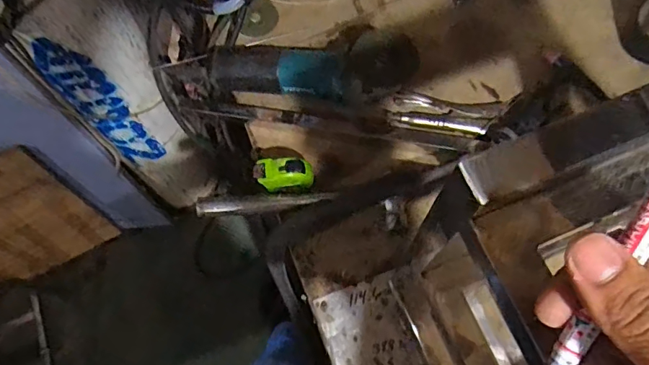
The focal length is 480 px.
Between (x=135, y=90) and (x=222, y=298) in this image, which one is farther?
(x=222, y=298)

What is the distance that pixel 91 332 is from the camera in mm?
1432

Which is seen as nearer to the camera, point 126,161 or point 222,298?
point 126,161

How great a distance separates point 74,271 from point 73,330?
0.173 m

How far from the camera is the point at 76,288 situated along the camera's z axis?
56.20 inches

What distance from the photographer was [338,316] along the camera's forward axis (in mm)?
600

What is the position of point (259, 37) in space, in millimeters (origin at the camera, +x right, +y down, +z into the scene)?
(-99, -220, 736)

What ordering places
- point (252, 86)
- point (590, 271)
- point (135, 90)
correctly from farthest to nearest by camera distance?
point (135, 90) > point (252, 86) > point (590, 271)

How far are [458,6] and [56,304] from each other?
4.429 ft

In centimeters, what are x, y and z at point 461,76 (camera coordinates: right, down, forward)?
(20.1, -15.5, 70.8)

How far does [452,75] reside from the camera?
0.732m

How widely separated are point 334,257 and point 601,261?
18.59 inches

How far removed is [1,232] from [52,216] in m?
0.121

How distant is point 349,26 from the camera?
2.465 feet

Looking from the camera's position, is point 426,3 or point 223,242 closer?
point 426,3

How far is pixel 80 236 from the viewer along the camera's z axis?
1397mm

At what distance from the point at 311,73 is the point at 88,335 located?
1.191m

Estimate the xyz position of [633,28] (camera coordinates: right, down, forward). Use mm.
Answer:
(437, -218, 682)

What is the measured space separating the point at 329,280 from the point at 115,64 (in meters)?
0.610

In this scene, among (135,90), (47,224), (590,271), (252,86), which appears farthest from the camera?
(47,224)

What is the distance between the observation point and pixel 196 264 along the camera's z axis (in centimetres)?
145.0

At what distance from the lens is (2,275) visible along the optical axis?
132.6 centimetres

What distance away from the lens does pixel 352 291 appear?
614 millimetres
